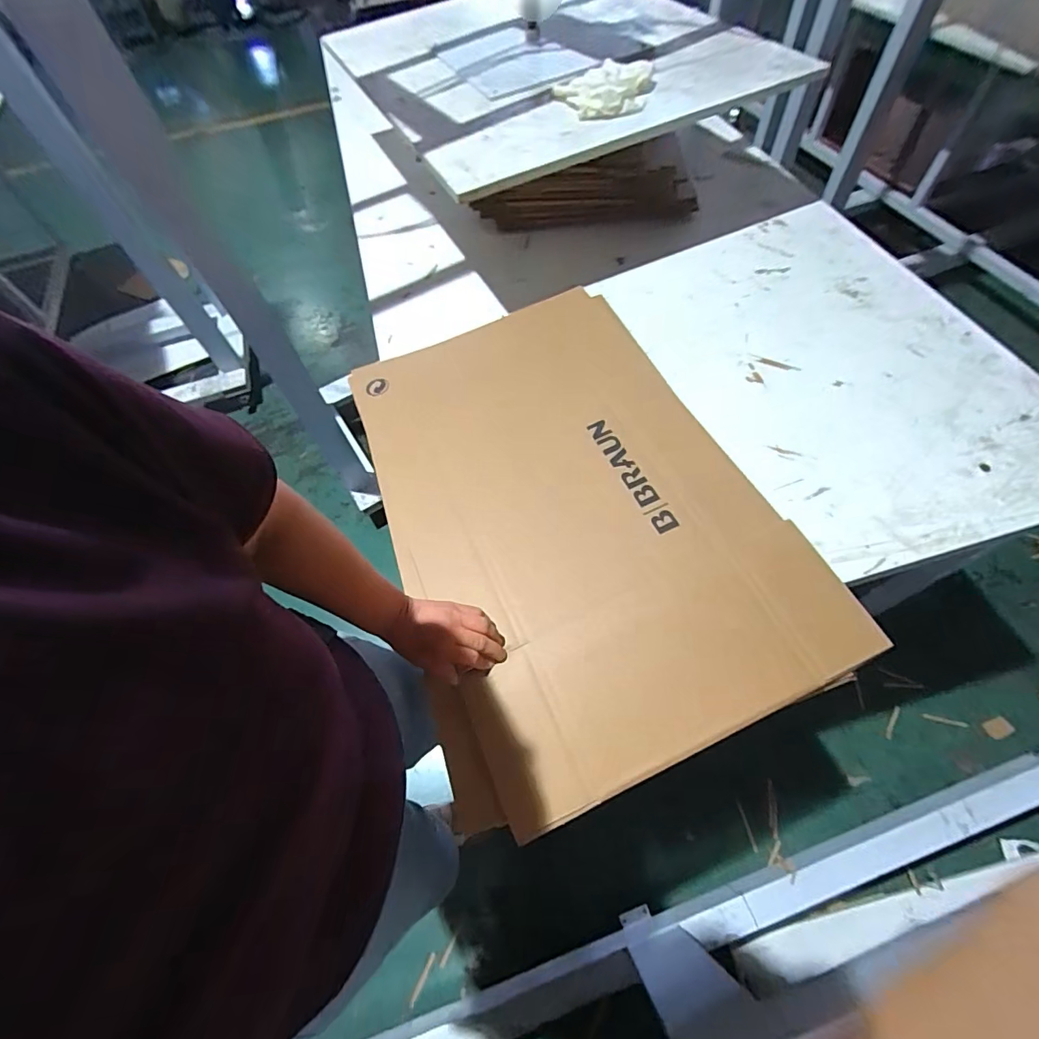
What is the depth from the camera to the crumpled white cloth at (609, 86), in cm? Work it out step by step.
Opposite edges: (552, 95), (654, 71)
Physical size across the view: about 21.8 cm
Size in pixels = sqrt((654 - 552)^2 + (95 - 71)^2) = 105 px
Focal length: about 470 px
Distance = focal length * physical size / size in pixels = 470 * 21.8 / 105 = 97.6 cm
